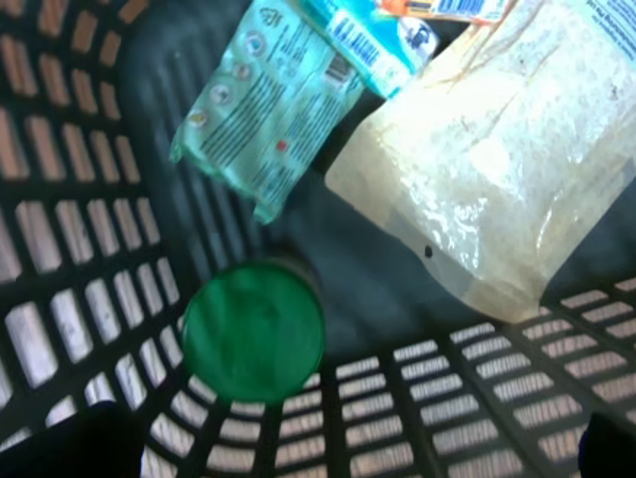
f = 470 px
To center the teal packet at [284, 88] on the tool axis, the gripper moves 0.039 meters to the left and 0.044 meters up.
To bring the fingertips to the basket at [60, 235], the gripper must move 0.116 meters to the left, 0.000 meters up and 0.101 meters forward.
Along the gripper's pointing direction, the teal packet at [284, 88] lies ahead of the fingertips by 0.209 meters.
